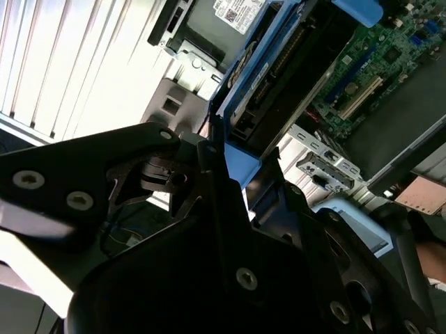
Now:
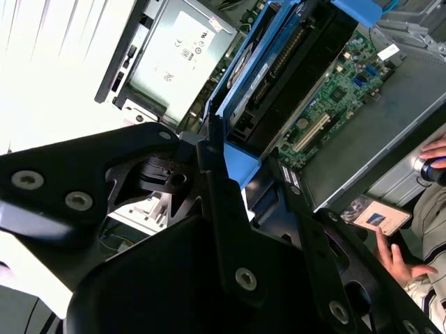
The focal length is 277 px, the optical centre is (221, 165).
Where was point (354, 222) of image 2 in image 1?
[395, 200]
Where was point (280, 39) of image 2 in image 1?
moved
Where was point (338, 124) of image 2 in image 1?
[389, 89]
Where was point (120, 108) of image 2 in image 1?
[176, 52]
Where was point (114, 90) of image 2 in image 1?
[170, 29]
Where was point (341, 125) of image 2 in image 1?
[392, 90]
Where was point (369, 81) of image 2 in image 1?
[428, 38]
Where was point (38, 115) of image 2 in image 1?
[65, 82]
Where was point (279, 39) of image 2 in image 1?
moved
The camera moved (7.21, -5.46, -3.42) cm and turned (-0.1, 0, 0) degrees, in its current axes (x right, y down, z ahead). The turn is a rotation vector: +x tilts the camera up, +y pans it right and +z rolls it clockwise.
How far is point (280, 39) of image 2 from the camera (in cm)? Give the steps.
In image 1: it moved, so can't triangulate
Depth by eye ~ 13.4 cm
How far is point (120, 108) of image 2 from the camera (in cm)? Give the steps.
In image 1: (176, 52)
Lens distortion: small
Without the rotation = (176, 52) rotated by (0.1, 0, 0) degrees = (176, 51)
Disparity in y = 51 - 108 = -57 px
Pixels from centre = 51 - 165 = -114 px
Depth = (focal length * move down - pixels from centre * move ahead) / disparity = (277 * (-5.46) - (-114) * (-3.42)) / (-57) = (-1512.42 - 389.88) / (-57) = -1902.3 / (-57) = 33.4 cm
